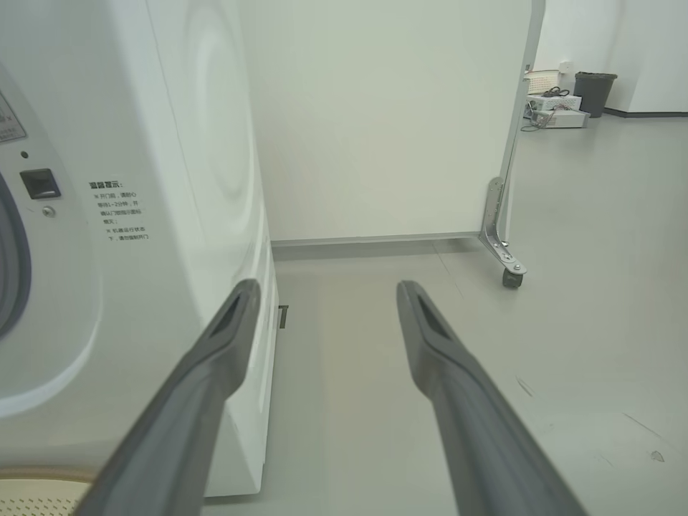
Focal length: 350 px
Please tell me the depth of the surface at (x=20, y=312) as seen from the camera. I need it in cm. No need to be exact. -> 28 cm.
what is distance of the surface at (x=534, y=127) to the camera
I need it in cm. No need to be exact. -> 305 cm.
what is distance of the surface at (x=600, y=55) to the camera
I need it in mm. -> 3611 mm.
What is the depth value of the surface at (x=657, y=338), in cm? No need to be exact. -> 78 cm.
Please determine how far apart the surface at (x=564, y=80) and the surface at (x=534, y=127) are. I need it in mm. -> 1086 mm.
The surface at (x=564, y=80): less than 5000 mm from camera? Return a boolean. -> True
